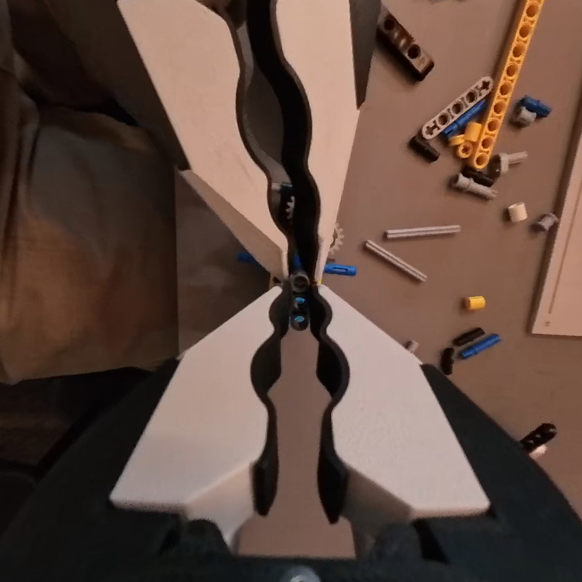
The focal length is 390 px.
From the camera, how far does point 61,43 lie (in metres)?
0.28

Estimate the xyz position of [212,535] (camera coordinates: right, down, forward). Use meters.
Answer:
(-0.012, 0.037, 0.056)

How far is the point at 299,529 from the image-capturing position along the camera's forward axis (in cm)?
25.4

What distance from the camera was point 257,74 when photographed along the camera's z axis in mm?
193

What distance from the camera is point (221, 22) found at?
4.23 inches

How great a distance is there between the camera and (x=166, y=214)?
27.9cm

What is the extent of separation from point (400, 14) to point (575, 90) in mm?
95

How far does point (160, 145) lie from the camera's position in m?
0.11

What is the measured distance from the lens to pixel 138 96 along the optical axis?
10.6 centimetres

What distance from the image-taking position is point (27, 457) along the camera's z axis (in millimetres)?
1008

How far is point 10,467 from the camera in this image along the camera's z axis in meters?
0.24

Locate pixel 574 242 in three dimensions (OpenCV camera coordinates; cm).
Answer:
(15.5, -2.5, 21.1)

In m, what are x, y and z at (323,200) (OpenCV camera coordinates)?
(0.012, -0.031, 0.140)
